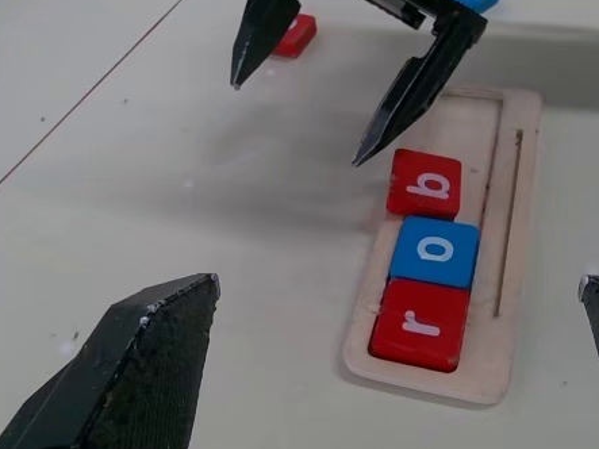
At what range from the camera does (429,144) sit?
0.246 metres

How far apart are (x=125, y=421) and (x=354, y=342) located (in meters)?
0.127

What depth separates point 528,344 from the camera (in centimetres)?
17.9

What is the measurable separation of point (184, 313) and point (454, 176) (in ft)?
0.534

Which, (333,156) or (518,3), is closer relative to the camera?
(333,156)

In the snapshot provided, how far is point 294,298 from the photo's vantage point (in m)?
0.205

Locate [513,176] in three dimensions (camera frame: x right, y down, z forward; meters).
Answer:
(0.092, -0.021, 0.224)

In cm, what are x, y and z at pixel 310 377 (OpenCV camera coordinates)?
(0.4, 5.4, 18.4)

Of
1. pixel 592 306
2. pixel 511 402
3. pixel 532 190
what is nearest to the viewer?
pixel 592 306

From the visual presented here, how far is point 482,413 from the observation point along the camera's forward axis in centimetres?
16.6

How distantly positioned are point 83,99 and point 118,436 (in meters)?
0.276

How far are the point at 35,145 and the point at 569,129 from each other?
0.264 metres

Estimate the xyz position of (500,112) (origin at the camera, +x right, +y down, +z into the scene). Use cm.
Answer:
(9.6, -5.4, 25.0)

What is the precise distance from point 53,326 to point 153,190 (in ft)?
0.242

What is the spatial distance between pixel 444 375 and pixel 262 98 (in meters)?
0.175

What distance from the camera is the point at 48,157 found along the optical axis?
0.911ft

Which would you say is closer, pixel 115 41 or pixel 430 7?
pixel 430 7

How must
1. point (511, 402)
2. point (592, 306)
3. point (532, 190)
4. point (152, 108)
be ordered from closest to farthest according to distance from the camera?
point (592, 306) < point (511, 402) < point (532, 190) < point (152, 108)

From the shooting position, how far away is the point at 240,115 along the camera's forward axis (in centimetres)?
27.8

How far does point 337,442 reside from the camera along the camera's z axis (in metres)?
0.167

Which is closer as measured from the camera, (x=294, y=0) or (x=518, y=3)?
(x=294, y=0)

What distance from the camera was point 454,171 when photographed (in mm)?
223

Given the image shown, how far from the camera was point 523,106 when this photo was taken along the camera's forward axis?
0.249 m
